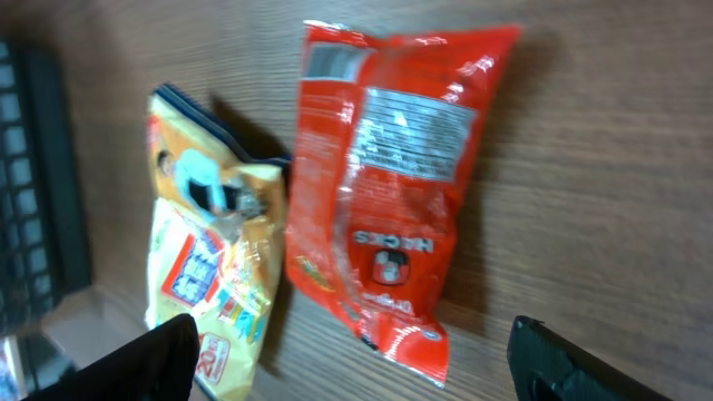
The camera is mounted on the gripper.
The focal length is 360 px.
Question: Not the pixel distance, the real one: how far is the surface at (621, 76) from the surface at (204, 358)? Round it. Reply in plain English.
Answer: The distance of the surface at (621, 76) from the surface at (204, 358) is about 11 in.

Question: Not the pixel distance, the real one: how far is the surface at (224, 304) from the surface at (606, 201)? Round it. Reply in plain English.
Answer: The distance of the surface at (224, 304) from the surface at (606, 201) is about 9 in.

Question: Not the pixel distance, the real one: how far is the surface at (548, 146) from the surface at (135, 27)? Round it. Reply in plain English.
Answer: The distance of the surface at (548, 146) from the surface at (135, 27) is about 14 in.

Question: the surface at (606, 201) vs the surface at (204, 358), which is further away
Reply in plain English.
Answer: Between the surface at (606, 201) and the surface at (204, 358), the one lying at greater depth is the surface at (204, 358).

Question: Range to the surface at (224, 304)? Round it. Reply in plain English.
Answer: In this image, the depth of the surface at (224, 304) is roughly 10 in.

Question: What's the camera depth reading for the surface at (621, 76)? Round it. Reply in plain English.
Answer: The surface at (621, 76) sits 5 in from the camera.

